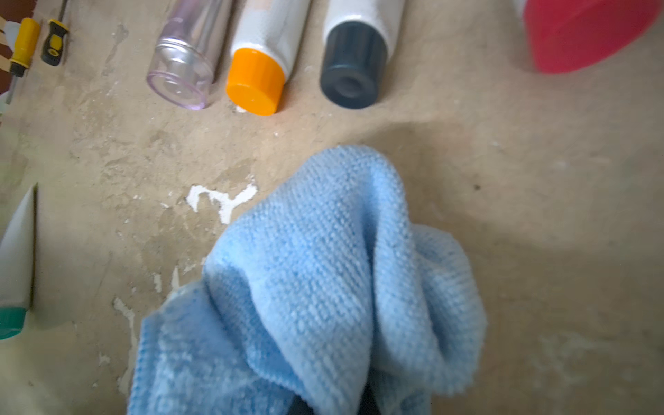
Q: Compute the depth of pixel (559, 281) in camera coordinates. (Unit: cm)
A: 7.9 cm
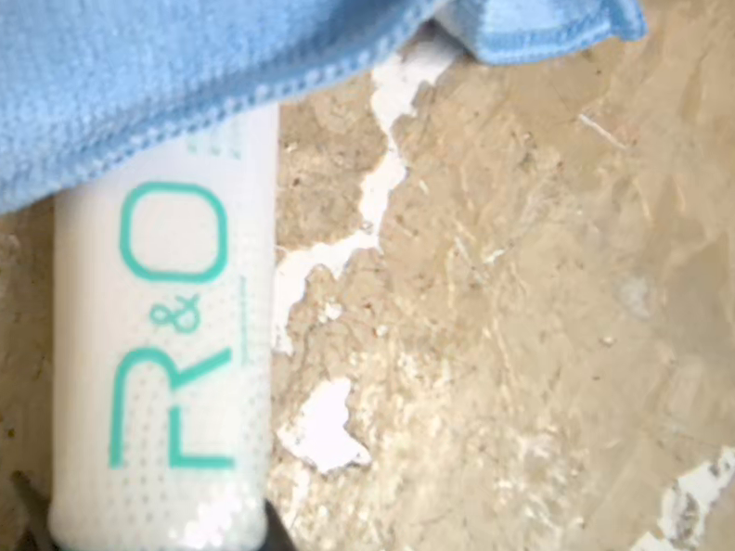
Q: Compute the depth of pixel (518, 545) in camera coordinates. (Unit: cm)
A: 13.5 cm
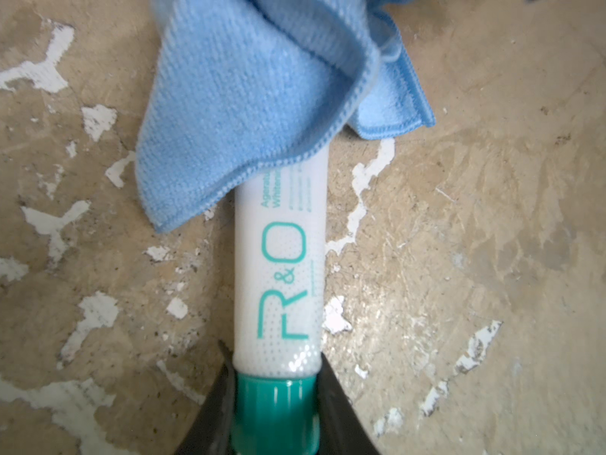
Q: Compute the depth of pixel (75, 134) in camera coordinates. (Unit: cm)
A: 9.6 cm
